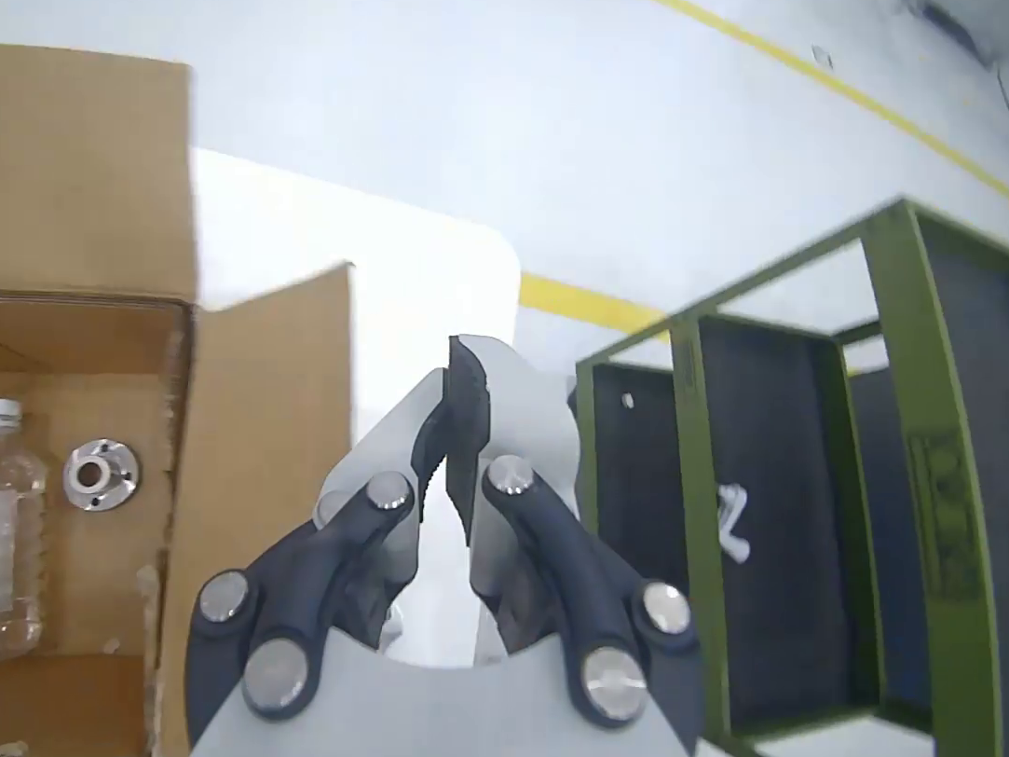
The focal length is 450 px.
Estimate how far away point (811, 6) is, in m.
2.11
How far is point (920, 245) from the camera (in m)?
0.44
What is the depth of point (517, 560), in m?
0.08
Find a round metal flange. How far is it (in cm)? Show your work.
Position in the image: (101, 475)
Edges: (101, 438), (101, 511)
Span in the image = 511 - 438 = 73 px
Real span ≈ 5.6 cm
Depth = focal length * real span / span in the image = 450 * 5.6 / 73 = 34.5 cm
